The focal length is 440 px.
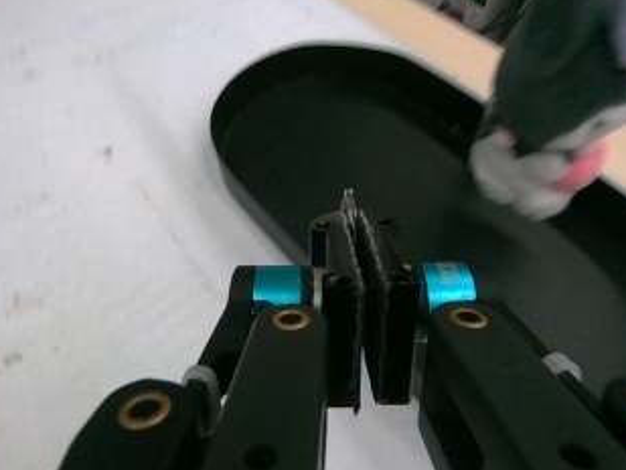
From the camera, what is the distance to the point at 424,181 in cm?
28.0

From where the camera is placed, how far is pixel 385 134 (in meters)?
0.305

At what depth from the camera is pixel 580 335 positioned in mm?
221

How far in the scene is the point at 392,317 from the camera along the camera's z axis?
3.12 inches

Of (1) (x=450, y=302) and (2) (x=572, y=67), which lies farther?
(2) (x=572, y=67)

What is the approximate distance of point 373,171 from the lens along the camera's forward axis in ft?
0.936

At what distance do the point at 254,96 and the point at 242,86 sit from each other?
0.63 inches

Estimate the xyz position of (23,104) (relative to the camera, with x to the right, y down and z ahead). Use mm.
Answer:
(-221, -100, 330)

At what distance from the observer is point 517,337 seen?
65 mm

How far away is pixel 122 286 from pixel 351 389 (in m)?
0.193

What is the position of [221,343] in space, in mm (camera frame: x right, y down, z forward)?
(-15, 18, 75)

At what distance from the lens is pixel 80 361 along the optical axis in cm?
21.7

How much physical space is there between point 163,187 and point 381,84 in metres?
0.173

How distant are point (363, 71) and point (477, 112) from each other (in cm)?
8.9

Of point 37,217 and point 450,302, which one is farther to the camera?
point 37,217

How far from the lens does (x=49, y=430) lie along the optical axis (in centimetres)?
19.9

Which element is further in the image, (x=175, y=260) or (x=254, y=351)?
(x=175, y=260)

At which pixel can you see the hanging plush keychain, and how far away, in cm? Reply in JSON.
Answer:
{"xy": [576, 86], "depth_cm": 15.4}
